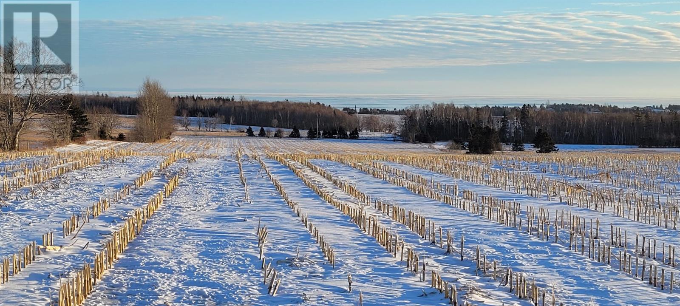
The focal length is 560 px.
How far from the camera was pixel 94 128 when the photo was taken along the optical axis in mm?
63656

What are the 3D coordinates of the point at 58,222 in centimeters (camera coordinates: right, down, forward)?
(-588, 146, 1171)

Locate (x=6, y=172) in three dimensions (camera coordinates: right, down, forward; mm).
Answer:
(-13176, 780, 22172)

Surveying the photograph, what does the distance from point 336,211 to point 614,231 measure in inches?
244

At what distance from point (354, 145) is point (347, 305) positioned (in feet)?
209

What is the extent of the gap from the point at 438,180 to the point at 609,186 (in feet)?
20.7

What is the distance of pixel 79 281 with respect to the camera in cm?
683

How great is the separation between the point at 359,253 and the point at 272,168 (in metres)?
17.4

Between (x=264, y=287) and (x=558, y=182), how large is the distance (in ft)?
53.2

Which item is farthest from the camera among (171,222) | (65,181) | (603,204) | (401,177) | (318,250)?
(401,177)

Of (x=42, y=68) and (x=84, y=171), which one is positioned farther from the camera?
(x=42, y=68)

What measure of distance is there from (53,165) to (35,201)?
42.4 ft

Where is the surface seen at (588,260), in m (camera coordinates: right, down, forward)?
(4.11, 1.77, 9.29)

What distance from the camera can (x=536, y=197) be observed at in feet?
56.5

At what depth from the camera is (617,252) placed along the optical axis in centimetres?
987

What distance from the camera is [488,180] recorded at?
21.8 metres

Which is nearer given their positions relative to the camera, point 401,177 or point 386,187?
point 386,187

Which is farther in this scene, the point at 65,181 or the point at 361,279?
the point at 65,181

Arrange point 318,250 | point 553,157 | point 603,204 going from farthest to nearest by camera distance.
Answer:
point 553,157, point 603,204, point 318,250

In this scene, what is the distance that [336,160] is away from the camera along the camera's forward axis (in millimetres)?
33625

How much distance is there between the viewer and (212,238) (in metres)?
10.7

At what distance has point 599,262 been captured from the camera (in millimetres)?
9109

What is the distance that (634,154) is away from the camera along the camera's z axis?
43219mm
